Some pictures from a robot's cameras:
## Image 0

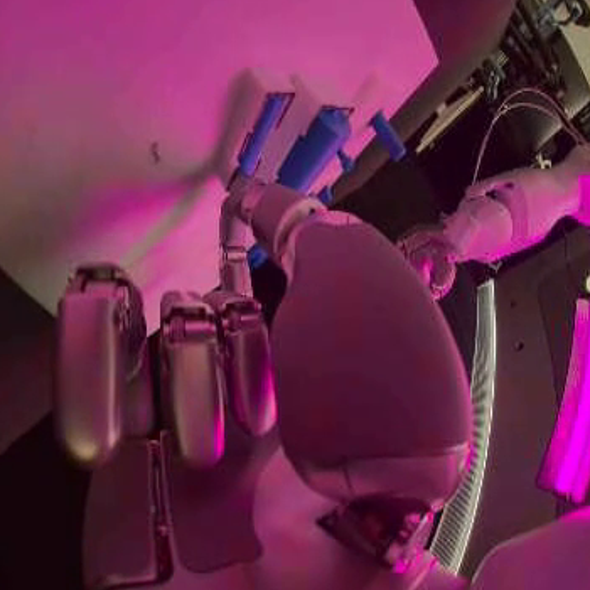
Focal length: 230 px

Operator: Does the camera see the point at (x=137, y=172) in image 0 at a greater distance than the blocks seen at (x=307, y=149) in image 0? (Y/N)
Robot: N
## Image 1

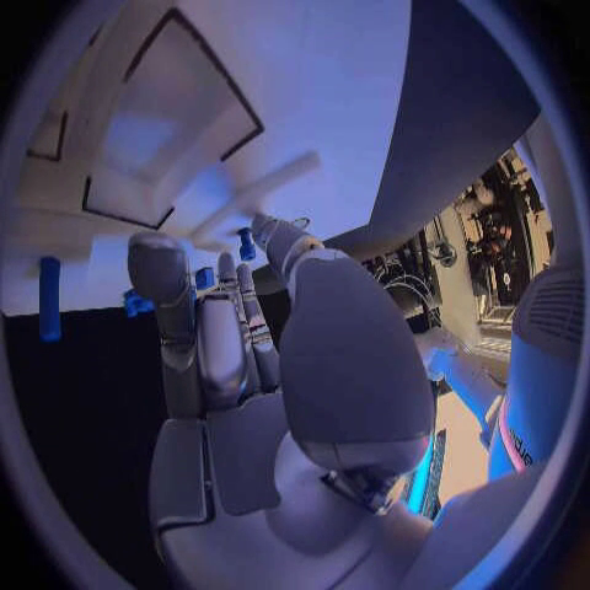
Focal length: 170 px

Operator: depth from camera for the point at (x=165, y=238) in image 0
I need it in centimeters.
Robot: 13 centimeters
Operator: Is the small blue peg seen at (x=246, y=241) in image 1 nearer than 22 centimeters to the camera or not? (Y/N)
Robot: Y
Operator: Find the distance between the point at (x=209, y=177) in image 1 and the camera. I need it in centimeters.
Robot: 7 centimeters
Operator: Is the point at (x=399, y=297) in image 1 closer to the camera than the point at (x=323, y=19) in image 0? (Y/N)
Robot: N
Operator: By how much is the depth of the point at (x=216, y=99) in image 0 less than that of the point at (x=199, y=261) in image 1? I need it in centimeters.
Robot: 9 centimeters
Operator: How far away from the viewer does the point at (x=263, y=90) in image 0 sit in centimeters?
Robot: 8 centimeters
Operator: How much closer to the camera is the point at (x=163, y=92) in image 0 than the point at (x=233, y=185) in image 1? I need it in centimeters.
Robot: 3 centimeters
